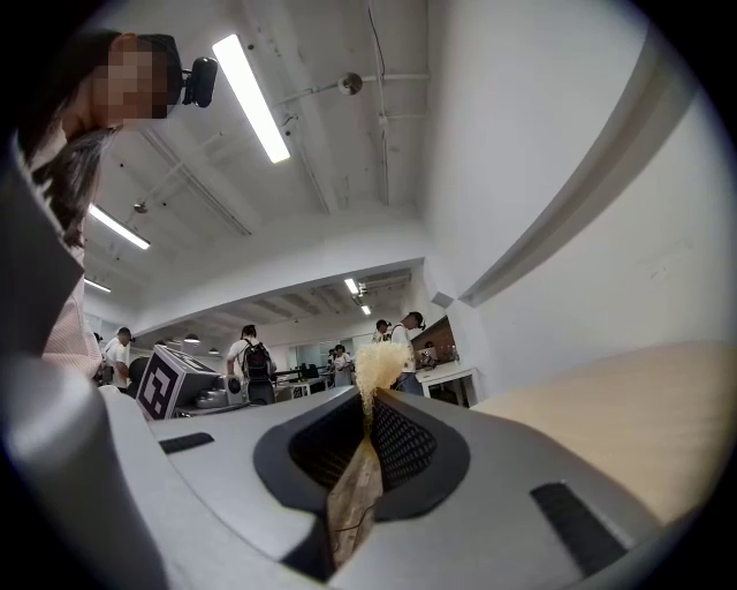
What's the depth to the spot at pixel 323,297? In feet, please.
14.8 feet.
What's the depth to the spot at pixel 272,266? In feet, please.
7.2 feet.
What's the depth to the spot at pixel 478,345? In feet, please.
4.9 feet.
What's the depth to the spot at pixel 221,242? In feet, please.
8.0 feet.
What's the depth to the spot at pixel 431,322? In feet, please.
10.1 feet.
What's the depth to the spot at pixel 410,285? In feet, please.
13.6 feet.
